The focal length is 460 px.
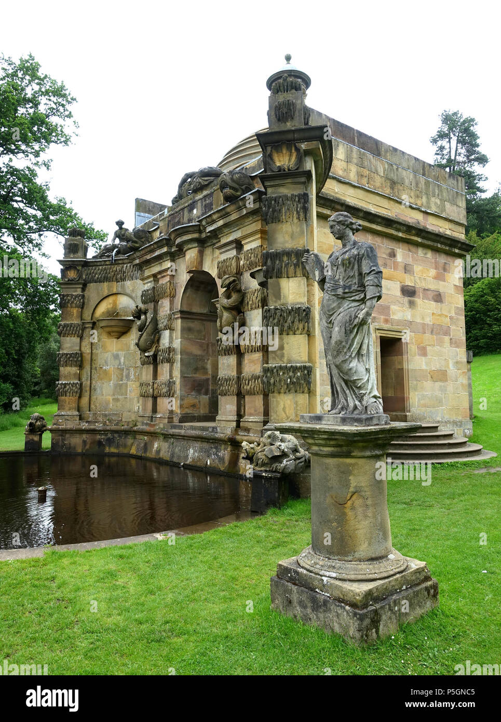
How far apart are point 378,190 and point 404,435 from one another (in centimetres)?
994

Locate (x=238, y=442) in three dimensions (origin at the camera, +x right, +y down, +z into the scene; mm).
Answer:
(-264, 1797, 10141)

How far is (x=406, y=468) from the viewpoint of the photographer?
31.0ft

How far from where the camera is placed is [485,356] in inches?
1319

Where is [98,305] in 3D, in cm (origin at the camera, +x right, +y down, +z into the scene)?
(-535, -197, 1619)

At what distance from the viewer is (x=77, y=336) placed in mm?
16047

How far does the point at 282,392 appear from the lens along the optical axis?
852 centimetres

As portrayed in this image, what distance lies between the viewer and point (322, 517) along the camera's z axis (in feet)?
12.2

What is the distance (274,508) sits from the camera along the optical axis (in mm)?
6984

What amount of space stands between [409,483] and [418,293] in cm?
596

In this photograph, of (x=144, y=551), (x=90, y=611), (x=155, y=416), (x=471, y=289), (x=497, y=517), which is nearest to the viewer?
(x=90, y=611)

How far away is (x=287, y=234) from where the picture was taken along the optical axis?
8.66 meters

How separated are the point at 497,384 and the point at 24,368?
28.1 metres

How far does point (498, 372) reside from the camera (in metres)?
26.2

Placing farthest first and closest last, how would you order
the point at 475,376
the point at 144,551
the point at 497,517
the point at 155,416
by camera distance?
the point at 475,376 > the point at 155,416 > the point at 497,517 > the point at 144,551

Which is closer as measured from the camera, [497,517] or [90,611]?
[90,611]

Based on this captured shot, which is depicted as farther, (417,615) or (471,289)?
(471,289)

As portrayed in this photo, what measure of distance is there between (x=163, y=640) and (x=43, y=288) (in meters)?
19.0

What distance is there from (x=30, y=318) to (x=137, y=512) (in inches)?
621

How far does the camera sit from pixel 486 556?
4730 mm

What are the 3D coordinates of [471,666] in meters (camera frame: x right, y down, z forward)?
(1.40, 1.94, 2.92)

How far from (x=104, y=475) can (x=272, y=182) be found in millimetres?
7600

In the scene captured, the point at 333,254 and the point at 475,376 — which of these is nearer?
the point at 333,254
